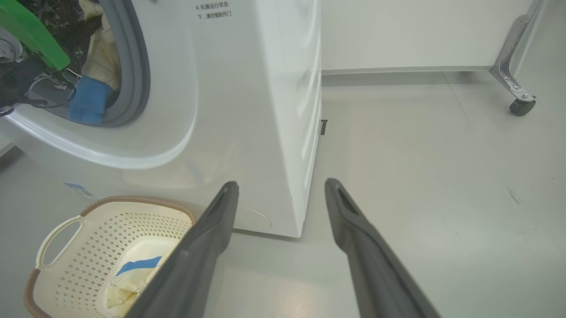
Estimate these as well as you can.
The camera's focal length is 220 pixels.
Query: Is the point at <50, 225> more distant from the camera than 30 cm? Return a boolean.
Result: True
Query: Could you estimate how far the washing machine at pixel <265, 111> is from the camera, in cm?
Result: 22.3 cm.
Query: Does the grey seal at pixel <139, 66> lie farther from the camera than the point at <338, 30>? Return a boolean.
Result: False
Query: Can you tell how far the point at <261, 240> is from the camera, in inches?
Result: 18.8 in.
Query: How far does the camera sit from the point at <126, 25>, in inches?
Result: 8.1 in.
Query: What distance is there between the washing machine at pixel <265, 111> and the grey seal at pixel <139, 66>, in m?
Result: 0.153 m.
